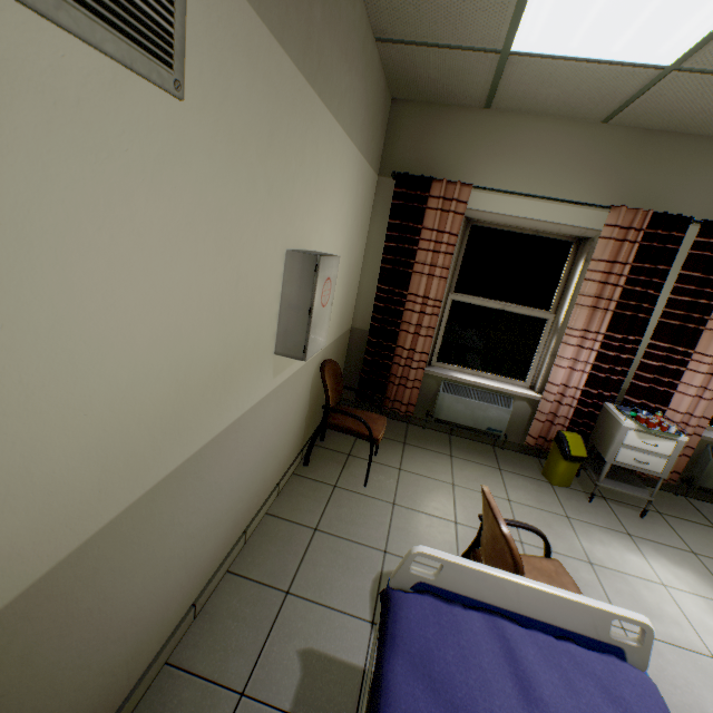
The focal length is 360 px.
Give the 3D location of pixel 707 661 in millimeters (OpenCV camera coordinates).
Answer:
(2059, 1784, 2088)

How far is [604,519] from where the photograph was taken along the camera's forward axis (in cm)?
319

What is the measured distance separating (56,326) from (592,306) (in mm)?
3980

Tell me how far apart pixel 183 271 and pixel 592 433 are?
4.01m

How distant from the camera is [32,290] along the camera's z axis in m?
0.73

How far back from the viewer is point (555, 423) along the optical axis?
374cm

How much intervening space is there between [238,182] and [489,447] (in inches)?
149

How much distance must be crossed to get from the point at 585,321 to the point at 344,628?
131 inches

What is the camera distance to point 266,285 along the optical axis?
1766mm

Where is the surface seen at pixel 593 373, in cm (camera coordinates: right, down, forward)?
(238, 17, 359)

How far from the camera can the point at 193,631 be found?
1.76 meters

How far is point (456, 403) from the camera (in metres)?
3.98

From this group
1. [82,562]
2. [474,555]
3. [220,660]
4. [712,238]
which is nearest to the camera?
[82,562]

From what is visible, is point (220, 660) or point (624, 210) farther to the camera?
point (624, 210)

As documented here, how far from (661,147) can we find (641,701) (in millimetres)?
3927

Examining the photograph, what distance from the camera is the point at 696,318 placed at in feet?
10.6

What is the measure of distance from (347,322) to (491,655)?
3014 millimetres

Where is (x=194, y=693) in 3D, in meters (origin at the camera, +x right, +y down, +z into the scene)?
(-0.70, 1.45, 1.53)

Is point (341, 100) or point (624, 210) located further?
point (624, 210)

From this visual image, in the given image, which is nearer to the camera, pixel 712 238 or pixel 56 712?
pixel 56 712

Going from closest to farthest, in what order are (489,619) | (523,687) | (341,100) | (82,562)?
(82,562)
(523,687)
(489,619)
(341,100)

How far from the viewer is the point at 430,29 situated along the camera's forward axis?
7.47ft

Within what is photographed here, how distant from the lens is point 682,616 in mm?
2352
